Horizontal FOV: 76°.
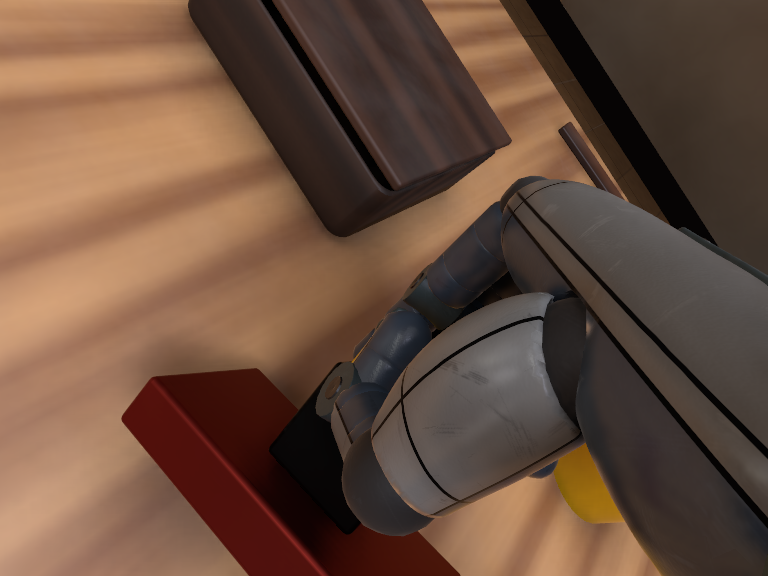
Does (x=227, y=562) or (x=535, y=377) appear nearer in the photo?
(x=535, y=377)

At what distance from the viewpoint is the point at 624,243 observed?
0.083 meters

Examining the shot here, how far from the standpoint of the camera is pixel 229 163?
253 mm

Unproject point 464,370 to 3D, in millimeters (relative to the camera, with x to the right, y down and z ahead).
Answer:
(14, 14, 83)

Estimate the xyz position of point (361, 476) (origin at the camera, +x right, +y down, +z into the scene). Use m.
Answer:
(-0.004, 0.037, 0.097)

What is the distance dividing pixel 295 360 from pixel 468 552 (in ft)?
0.432

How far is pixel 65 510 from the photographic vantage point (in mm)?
159

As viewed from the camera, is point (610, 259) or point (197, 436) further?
point (197, 436)

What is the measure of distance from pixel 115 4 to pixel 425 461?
0.911 ft

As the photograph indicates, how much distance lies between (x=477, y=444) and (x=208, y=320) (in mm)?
161

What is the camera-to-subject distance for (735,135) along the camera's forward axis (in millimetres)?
3180

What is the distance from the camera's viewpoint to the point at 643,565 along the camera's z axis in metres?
0.331

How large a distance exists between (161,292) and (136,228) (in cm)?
3.0

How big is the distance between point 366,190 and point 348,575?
0.554ft

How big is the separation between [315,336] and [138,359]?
0.081m

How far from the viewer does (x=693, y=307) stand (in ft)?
0.214

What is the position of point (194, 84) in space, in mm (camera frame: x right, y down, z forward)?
(-100, -108, 260)

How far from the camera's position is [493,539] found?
0.262 meters

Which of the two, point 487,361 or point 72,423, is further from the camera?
point 72,423

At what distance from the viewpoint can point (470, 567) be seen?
0.246 meters

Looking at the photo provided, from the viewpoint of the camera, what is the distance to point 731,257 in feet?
0.261

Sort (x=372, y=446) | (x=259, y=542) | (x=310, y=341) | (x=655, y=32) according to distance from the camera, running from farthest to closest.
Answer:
(x=655, y=32)
(x=310, y=341)
(x=259, y=542)
(x=372, y=446)

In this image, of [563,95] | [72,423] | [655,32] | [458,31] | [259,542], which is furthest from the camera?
[655,32]
